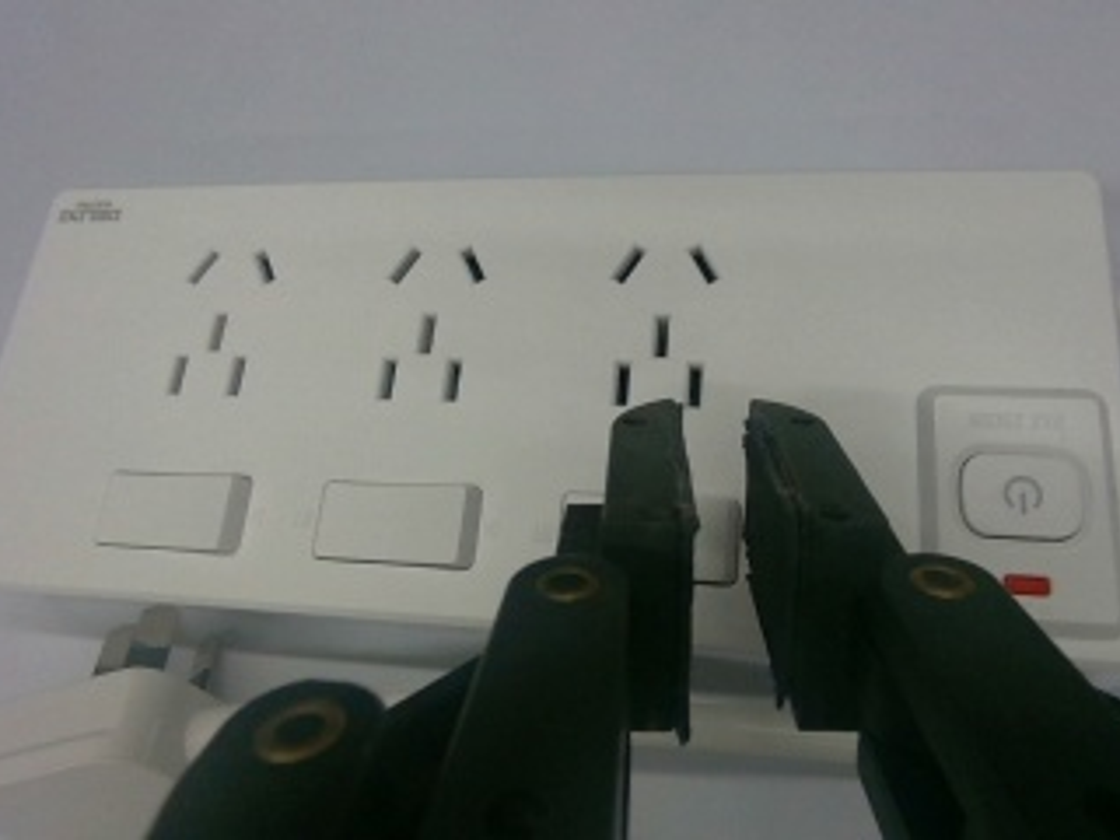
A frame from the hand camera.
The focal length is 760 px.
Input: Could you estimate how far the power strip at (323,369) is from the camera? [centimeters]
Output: 14.3cm or so.
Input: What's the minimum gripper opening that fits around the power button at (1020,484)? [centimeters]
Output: It's about 1.8cm across.
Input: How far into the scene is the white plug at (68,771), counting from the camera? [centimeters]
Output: The camera is 11.7cm from the white plug at (68,771).
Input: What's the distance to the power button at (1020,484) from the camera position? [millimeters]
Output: Around 118mm.
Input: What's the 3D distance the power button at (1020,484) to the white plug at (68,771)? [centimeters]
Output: Estimated: 15.4cm.
